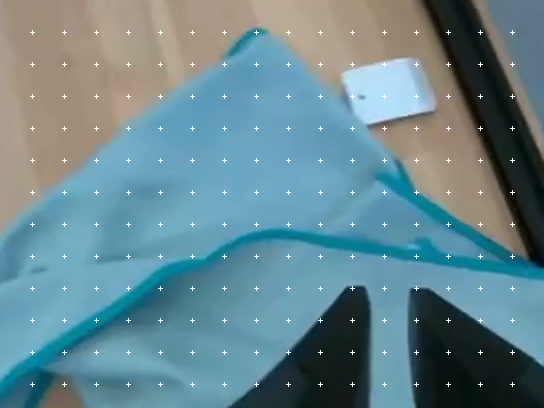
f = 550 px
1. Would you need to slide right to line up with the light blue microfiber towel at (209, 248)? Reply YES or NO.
NO
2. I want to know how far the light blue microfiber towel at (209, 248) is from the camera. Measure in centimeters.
The camera is 29.3 centimeters from the light blue microfiber towel at (209, 248).
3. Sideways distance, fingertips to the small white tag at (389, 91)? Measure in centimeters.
2.6 centimeters to the right, approximately.
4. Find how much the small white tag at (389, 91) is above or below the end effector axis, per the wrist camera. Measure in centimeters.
The small white tag at (389, 91) is 2.0 centimeters up.
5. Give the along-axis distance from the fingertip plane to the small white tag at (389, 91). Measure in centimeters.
23.2 centimeters along the approach axis.
